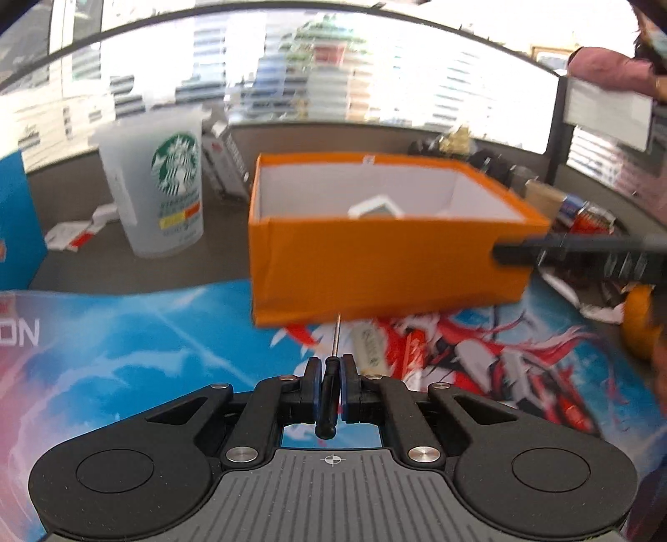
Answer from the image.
> Given the printed mat at pixel (x=146, y=333) and point (x=536, y=457), return the one closer to the camera.
Point (x=536, y=457).
> How far away does point (x=290, y=463) sit from the point where this was shot?
Roughly 0.057 metres.
> distance from camera to the red lighter at pixel (x=412, y=354)?
Roughly 0.246 metres.
> Which of the pale stick at pixel (x=369, y=346) and point (x=98, y=296) is the camera farther from?
Point (x=98, y=296).
> depth from camera for the orange box at pixel (x=375, y=267)
Roughly 0.237 metres.
> Find the distance between point (x=304, y=41) and the camera.
Roughly 0.374 metres.
